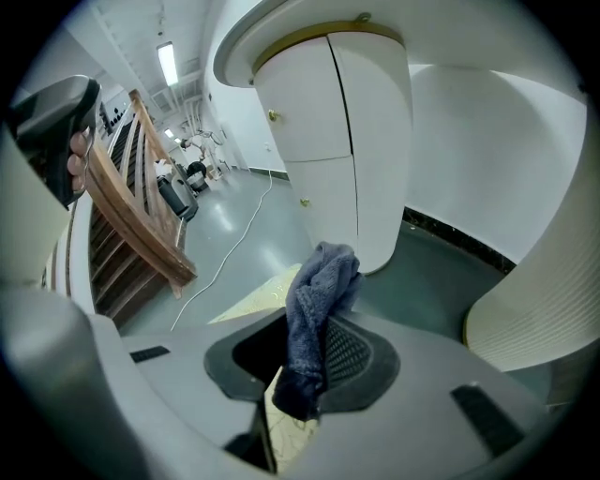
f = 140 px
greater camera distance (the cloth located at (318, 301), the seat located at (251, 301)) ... The seat
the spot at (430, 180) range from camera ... 47.8 centimeters
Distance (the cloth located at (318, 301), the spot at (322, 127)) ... 28.6 centimeters
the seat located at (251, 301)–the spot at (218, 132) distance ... 413.9 centimeters
